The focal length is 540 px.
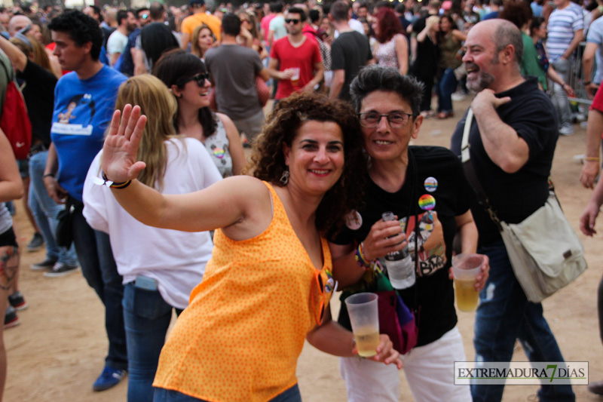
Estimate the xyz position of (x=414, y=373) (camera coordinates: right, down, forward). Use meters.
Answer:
(0.49, 0.74, 2.33)

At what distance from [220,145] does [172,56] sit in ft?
2.01

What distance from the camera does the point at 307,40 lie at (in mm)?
7168

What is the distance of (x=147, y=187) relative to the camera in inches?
67.8

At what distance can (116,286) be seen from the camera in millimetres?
3457

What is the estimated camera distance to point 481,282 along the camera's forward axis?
228cm

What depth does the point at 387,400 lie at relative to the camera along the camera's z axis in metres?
2.25

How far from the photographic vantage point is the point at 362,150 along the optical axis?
2219mm

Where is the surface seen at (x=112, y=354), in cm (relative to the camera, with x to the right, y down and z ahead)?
(-130, 106, 375)

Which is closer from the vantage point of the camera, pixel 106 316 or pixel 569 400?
pixel 569 400

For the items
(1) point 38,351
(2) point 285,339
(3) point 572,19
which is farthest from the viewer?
(3) point 572,19

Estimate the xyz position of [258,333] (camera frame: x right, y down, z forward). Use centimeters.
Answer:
(-14, 44, 181)

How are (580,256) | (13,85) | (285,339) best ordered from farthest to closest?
(13,85), (580,256), (285,339)

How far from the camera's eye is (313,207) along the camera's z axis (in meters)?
2.10

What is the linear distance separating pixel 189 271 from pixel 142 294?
0.81 ft

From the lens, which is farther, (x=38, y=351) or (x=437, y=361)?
(x=38, y=351)

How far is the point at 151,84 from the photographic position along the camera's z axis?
2719mm

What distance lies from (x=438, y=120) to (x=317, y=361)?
24.5ft

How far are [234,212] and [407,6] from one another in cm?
1705

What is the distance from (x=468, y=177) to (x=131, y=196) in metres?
1.74

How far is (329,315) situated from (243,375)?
530 millimetres

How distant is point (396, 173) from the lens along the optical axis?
229cm
